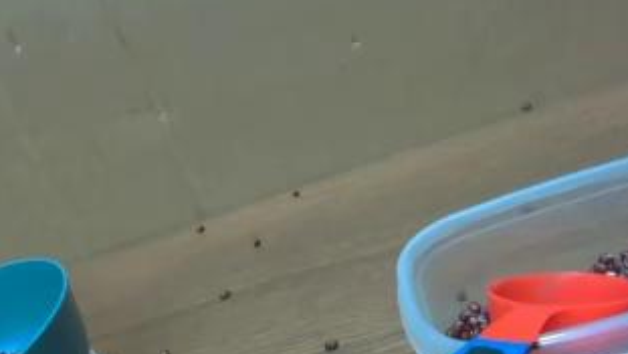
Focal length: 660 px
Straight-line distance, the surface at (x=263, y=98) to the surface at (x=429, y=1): 17 cm.
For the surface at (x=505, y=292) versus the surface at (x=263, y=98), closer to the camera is the surface at (x=505, y=292).
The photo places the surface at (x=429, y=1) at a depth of 58 cm.
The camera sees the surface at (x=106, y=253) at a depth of 66 cm.
